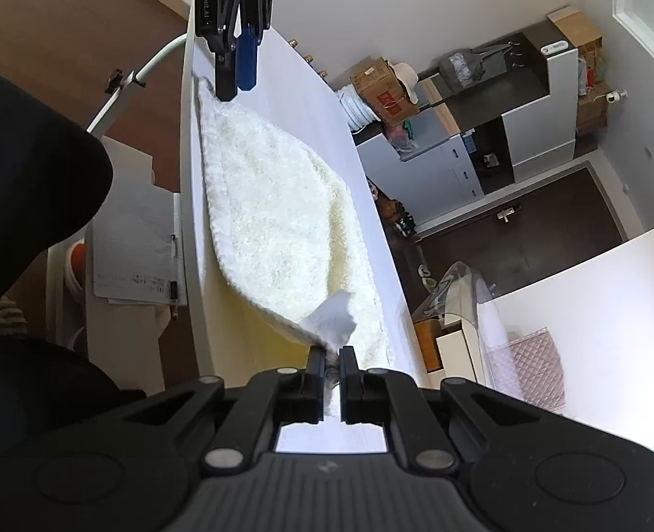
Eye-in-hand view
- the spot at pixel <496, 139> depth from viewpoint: 2689 millimetres
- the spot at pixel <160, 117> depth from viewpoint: 1103 millimetres
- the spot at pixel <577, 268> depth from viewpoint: 1567 millimetres
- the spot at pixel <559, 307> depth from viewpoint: 1577 millimetres
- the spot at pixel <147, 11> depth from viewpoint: 1214 millimetres
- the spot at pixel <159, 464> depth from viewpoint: 48 millimetres
